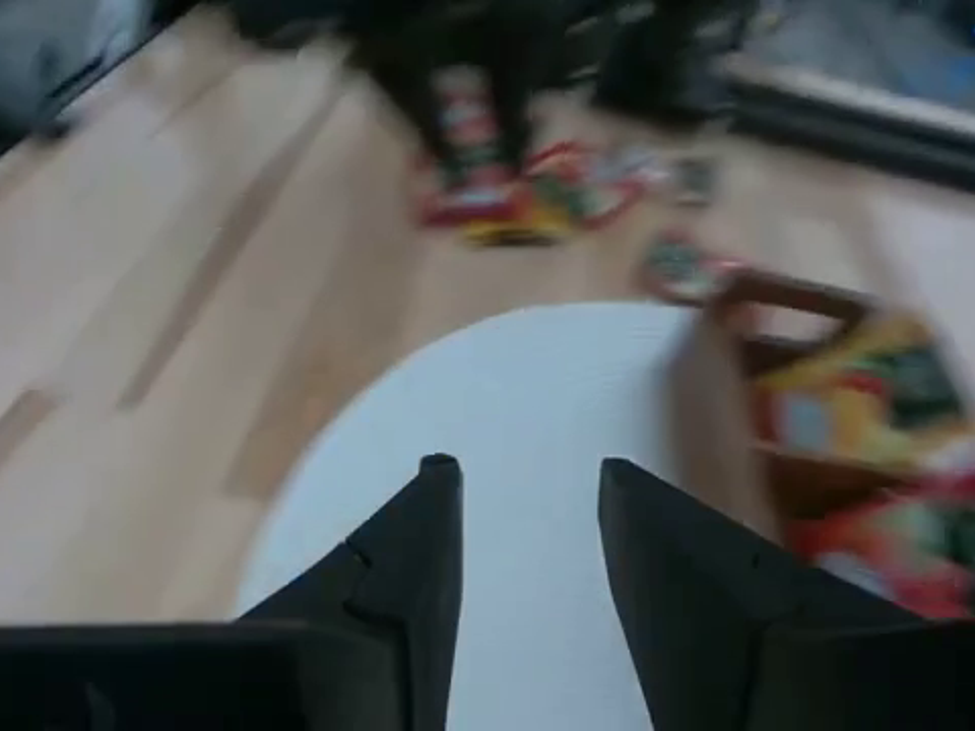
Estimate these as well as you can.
- Are you pointing at the disc @ (508,425) closely enough that the miss is under 1in?
- No
- how far is the box @ (874,439) away from the gripper tips
I need it in inches. Tell me briefly.
- The Euclidean distance from the gripper fingertips to the box @ (874,439) is 7.8in.
